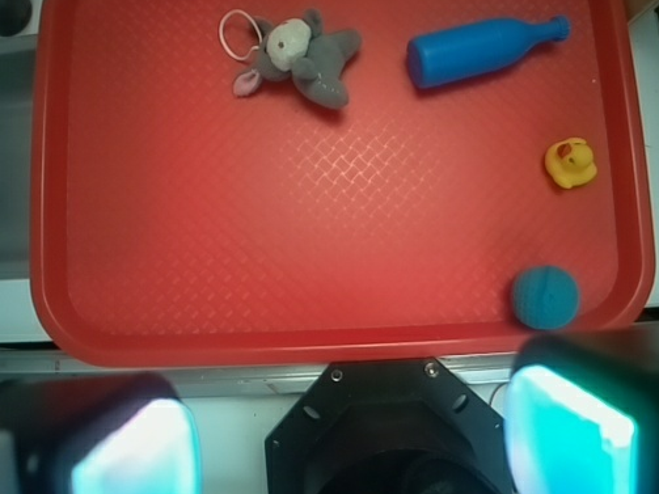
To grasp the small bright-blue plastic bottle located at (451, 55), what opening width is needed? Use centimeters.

3.1

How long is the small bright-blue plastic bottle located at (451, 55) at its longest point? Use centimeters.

11.2

